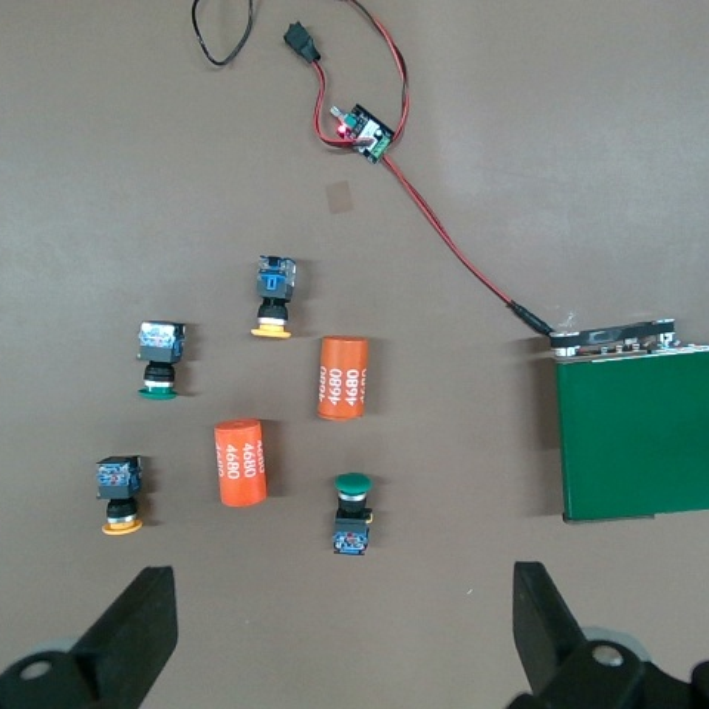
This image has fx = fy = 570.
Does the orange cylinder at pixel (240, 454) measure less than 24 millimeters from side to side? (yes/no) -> no
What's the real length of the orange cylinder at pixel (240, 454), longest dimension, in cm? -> about 8.6 centimeters
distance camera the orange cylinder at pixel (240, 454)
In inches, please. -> about 22.4 inches
